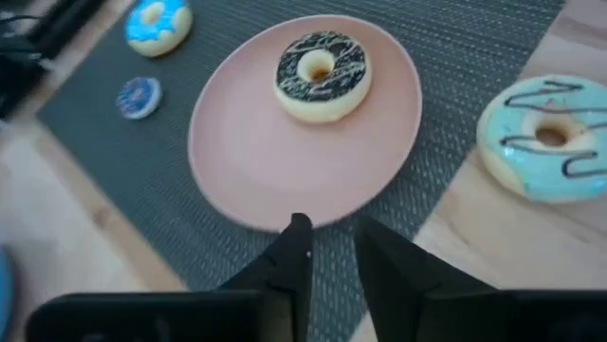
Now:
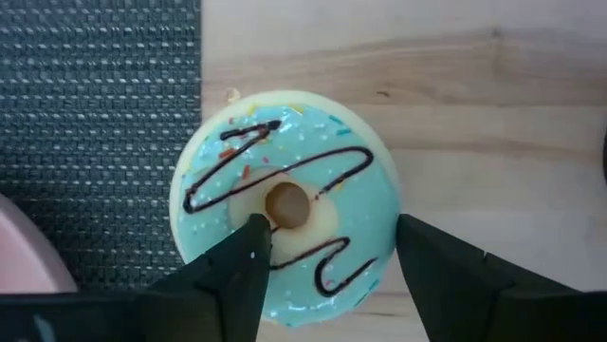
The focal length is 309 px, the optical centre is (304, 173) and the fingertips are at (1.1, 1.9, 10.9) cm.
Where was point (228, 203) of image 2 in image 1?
[528, 113]
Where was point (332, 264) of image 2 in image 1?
[579, 162]
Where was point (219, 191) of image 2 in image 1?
[529, 103]
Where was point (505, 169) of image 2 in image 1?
out of view
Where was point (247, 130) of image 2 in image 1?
[561, 84]
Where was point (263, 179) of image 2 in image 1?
[555, 111]
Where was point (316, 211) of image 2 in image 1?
[577, 138]
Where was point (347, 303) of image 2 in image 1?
[582, 186]
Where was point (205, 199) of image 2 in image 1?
[520, 102]
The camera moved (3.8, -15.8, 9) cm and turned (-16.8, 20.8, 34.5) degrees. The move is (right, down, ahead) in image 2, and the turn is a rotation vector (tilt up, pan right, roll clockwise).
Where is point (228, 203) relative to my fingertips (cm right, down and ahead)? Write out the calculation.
Match in image 1: (528, 113)
Lens distortion: small
Corrected for the turn = (528, 113) rotated by (16.8, -20.8, -34.5) degrees = (318, -57)
Parallax in y = -57 - 203 = -260 px
Pixels from centre = -57 - 173 = -230 px
Depth = (focal length * move down - pixels from centre * move ahead) / parallax = (309 * (-15.8) - (-230) * 9) / (-260) = (-4882.2 - (-2070)) / (-260) = -2812.2 / (-260) = 10.8 cm
Right of the camera = (x - centre x) * depth / focal length = (228 - 304) * 10.8 / 309 = -2.7 cm
Down from the camera = (y - centre y) * depth / focal length = (203 - 173) * 10.8 / 309 = 1.0 cm
From the fingertips = (right, down, depth) - fingertips = (-2.7, 1.0, 10.8) - (1.1, 1.9, 10.9) = (-3.8, -0.9, -0.1) cm
Would closing now pinch that exact spot? maybe
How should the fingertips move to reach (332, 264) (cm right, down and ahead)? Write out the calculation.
Match in image 1: (579, 162)
Lens distortion: small
Corrected for the turn = (579, 162) rotated by (16.8, -20.8, -34.5) degrees = (374, -29)
Parallax in y = -29 - 264 = -293 px
Pixels from centre = -29 - 173 = -202 px
Depth = (focal length * move down - pixels from centre * move ahead) / parallax = (309 * (-15.8) - (-202) * 9) / (-293) = (-4882.2 - (-1818)) / (-293) = -3064.2 / (-293) = 10.5 cm
Right of the camera = (x - centre x) * depth / focal length = (332 - 304) * 10.5 / 309 = 1.0 cm
Down from the camera = (y - centre y) * depth / focal length = (264 - 173) * 10.5 / 309 = 3.1 cm
From the fingertips = (right, down, depth) - fingertips = (1.0, 3.1, 10.5) - (1.1, 1.9, 10.9) = (-0.1, 1.2, -0.4) cm
Would closing now pinch that exact spot? yes
